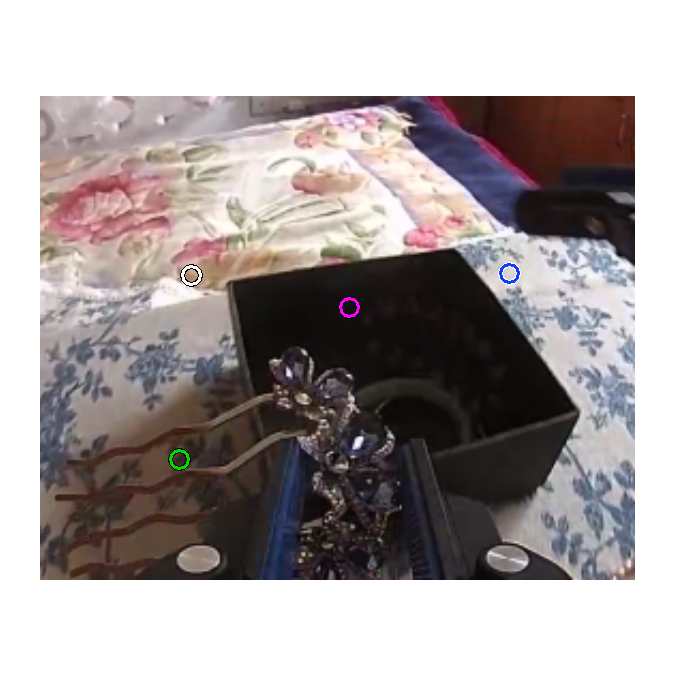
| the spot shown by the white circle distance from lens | 83.1 cm |
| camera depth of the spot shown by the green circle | 25.7 cm |
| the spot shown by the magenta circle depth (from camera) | 29.2 cm |
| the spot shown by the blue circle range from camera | 37.9 cm |
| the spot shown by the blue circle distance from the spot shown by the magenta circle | 15.0 cm |
